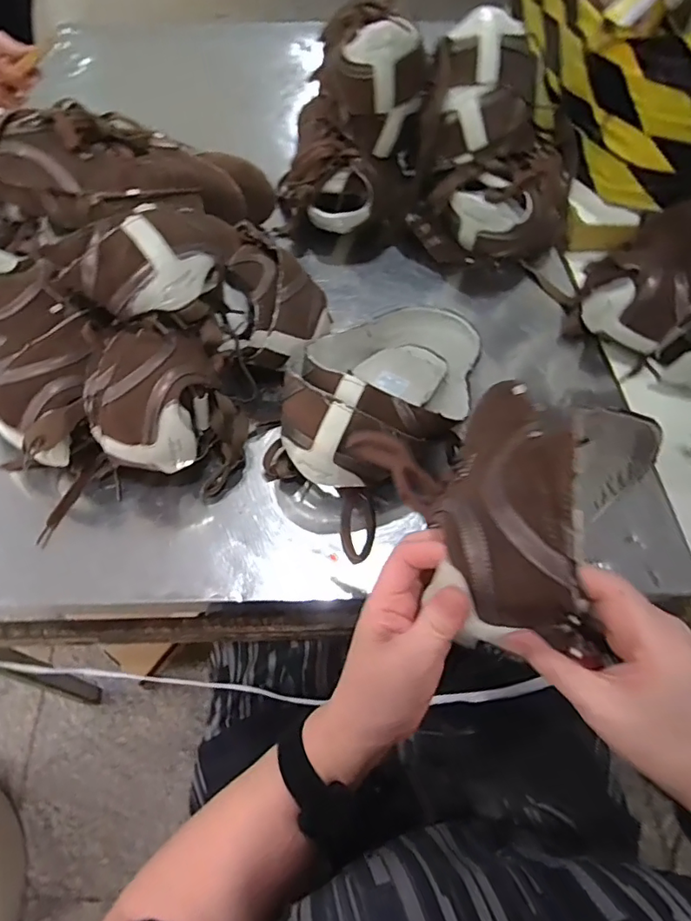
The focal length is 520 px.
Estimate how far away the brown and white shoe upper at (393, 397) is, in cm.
52.2
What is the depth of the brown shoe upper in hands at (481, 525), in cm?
32.2
